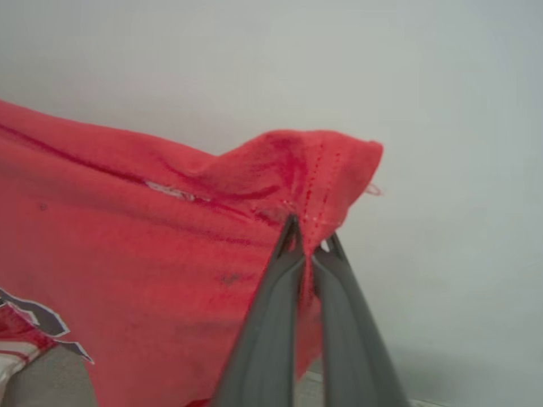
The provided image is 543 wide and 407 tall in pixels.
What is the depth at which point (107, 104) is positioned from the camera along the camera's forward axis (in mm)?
308

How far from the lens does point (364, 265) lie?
0.342 meters

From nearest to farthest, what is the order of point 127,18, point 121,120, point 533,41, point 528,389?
point 533,41 → point 127,18 → point 121,120 → point 528,389

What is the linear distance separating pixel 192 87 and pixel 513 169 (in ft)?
1.039

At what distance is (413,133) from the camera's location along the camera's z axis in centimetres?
24.2

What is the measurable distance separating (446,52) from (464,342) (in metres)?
0.401

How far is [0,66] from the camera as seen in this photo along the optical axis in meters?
0.316

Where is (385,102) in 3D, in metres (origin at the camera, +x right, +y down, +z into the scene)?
(0.101, -0.090, 0.235)

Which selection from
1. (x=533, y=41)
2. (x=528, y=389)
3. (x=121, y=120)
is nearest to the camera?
(x=533, y=41)

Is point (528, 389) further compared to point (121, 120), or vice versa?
point (528, 389)

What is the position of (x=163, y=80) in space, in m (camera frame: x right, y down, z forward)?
(-0.103, -0.119, 0.278)

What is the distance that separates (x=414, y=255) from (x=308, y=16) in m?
0.274

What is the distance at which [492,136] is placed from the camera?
8.84 inches

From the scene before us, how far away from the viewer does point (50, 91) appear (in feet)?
1.039

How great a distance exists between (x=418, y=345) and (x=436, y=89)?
0.378 m

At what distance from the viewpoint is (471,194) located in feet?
0.844

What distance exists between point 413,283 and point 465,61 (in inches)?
10.17

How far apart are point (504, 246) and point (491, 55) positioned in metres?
0.204

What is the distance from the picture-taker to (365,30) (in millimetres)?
212

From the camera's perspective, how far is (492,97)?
21.0 cm

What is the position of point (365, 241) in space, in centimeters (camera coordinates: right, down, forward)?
(11.2, 4.5, 32.1)

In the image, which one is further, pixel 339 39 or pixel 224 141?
pixel 224 141

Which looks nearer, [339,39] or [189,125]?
[339,39]
